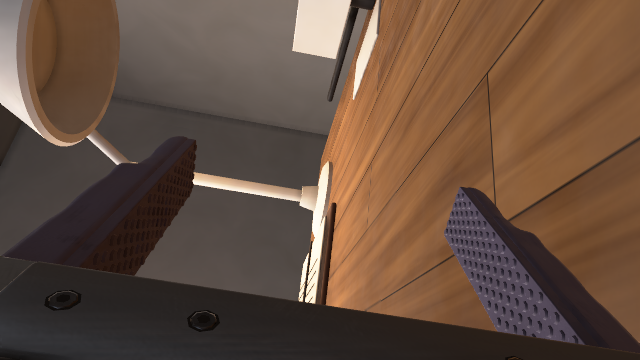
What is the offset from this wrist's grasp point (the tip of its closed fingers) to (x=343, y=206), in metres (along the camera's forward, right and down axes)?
(0.751, 0.048, 0.053)

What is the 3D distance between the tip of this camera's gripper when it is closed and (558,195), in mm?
117

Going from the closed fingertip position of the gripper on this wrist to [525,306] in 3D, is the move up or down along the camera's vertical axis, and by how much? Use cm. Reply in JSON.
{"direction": "down", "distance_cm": 3.1}

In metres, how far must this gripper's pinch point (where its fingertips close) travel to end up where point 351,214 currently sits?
0.635

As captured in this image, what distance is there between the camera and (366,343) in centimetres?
6.8

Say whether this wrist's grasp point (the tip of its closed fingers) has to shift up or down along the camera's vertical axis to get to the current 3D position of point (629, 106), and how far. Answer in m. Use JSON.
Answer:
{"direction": "up", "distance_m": 0.034}

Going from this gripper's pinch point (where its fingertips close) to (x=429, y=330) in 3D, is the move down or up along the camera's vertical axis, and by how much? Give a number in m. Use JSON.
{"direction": "down", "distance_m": 0.022}

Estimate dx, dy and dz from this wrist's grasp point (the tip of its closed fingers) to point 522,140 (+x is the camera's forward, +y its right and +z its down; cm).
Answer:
(7.0, 11.6, -2.7)

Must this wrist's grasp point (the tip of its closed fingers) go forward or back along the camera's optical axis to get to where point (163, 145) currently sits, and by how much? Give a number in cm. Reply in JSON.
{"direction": "back", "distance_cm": 2.3}

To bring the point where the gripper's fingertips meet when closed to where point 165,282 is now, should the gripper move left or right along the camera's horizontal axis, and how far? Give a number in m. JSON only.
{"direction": "left", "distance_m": 0.028}

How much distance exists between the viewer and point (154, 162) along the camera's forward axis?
0.145 metres

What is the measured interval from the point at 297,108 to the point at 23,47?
7.390 ft

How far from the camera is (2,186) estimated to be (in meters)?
2.767

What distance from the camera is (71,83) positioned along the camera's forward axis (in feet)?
3.738

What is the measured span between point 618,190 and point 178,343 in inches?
7.16

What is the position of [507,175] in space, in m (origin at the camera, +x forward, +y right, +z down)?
(0.266, 0.114, -0.003)

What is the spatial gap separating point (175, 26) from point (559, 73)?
2.520 m

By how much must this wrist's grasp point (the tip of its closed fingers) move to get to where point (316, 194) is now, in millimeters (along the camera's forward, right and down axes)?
(1128, -13, 40)

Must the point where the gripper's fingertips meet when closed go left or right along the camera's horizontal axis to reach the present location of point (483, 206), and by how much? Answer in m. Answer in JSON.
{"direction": "right", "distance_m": 0.060}

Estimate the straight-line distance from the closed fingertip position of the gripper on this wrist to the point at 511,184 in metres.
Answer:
0.133
